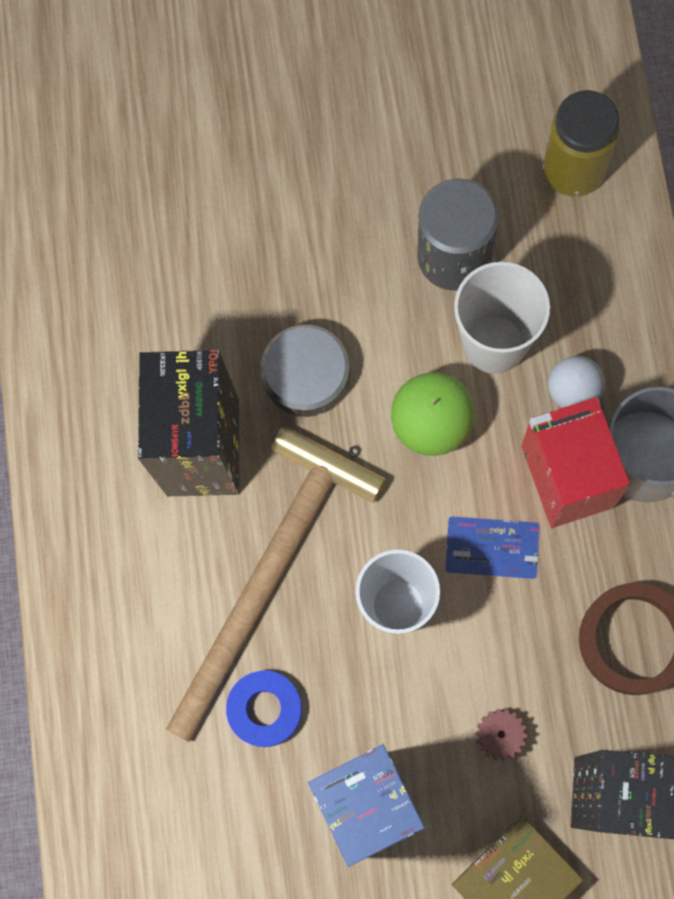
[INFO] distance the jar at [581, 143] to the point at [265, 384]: 0.37 metres
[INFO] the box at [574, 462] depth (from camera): 1.30 metres
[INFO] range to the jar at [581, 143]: 1.36 metres
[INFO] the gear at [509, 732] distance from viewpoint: 1.33 metres
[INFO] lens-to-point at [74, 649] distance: 1.39 metres
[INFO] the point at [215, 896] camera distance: 1.33 metres
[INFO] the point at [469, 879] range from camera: 1.30 metres
